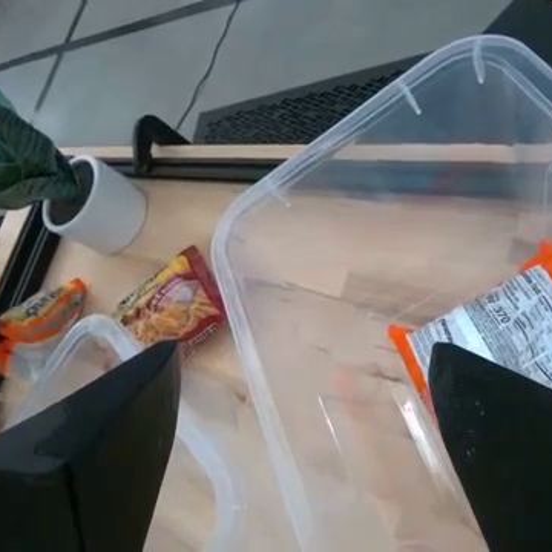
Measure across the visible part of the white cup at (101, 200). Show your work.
Actual span: about 9.3 cm
Opposite edges: (76, 241), (119, 172)
Span in pixels = sqrt((119 - 76)^2 + (241 - 172)^2) = 81 px
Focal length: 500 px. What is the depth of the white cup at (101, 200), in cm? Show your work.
Depth = focal length * actual span / span in pixels = 500 * 9.3 / 81 = 57.4 cm
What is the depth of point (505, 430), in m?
0.079
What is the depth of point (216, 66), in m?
2.265
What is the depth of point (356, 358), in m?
0.391
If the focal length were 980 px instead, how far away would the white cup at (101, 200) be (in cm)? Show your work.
Depth = focal length * actual span / span in pixels = 980 * 9.3 / 81 = 112.5 cm
